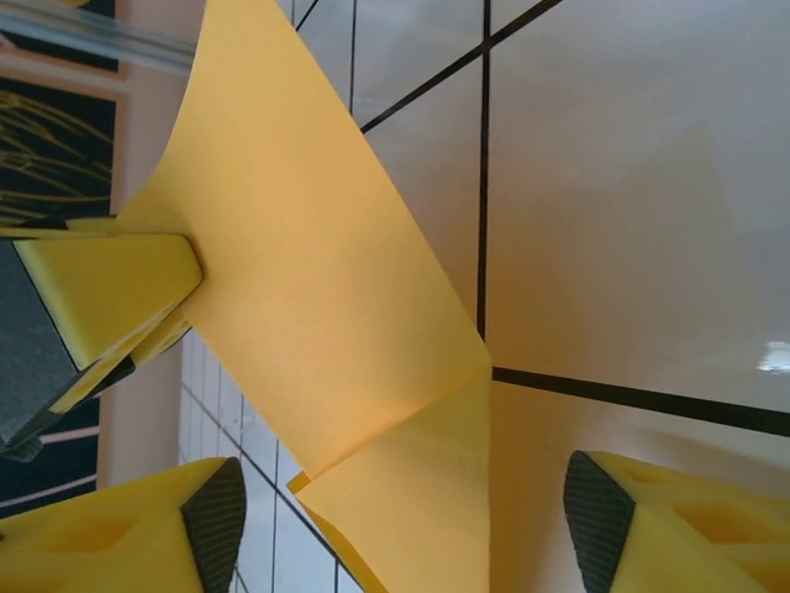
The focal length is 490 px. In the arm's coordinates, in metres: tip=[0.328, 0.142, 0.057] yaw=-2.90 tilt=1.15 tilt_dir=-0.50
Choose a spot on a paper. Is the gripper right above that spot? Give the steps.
Paper: at (327, 308)
Spot straight below the gripper: (492, 471)
Gap right in the picture ≈ -0.024 m
Gap up in the picture ≈ 0.037 m
Picture right, in the arm's axes = (cos(yaw), sin(yaw)) = (cos(-2.90), sin(-2.90)) = (-0.971, -0.239)
Picture up, in the arm's axes = (-sin(yaw), cos(yaw)) = (0.239, -0.971)
Move = gap right × picture right + gap up × picture up = -0.024 × (-0.971, -0.239) + 0.037 × (0.239, -0.971) = (0.032, -0.030) m
Goal = tip + move = (0.328, 0.142) + (0.032, -0.030) = (0.360, 0.112) m
Length of the move = √(0.032² + (-0.030)²) = 0.044 m
Lined up (within 0.02 m)? 0.044 ≥ 0.02, so no
